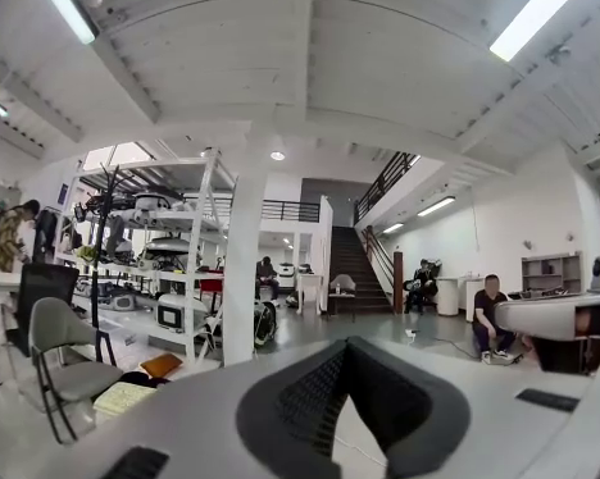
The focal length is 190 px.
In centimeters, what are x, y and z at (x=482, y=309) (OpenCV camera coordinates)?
(204.4, 81.3, 152.1)

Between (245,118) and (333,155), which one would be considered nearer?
(245,118)

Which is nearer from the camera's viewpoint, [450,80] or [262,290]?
[450,80]

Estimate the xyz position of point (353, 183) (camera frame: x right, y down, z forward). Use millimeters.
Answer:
(2110, -2300, 7506)

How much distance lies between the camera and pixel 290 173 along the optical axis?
738.0cm

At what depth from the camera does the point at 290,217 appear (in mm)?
7233

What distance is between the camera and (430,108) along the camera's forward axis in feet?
4.81

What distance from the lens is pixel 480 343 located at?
4.619 ft

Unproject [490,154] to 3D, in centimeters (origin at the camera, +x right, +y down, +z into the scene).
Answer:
(249.4, -121.7, 171.7)

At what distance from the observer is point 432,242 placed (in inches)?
153.65

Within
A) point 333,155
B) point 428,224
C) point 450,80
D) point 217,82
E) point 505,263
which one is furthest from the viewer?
point 333,155

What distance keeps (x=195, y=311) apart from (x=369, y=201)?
17.955 feet

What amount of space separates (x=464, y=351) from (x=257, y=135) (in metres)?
3.05

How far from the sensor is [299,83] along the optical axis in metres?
1.42

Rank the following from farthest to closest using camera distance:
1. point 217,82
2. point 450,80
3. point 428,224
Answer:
point 428,224
point 217,82
point 450,80

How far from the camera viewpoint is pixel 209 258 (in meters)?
8.81

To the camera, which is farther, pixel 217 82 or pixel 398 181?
pixel 398 181

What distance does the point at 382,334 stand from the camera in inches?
82.35

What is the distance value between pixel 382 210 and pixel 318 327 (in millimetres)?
3183

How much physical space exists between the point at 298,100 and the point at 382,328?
9.485ft

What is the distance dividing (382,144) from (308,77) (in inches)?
40.84

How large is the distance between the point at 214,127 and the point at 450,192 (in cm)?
537.5

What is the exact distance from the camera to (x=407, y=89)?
1.34 metres
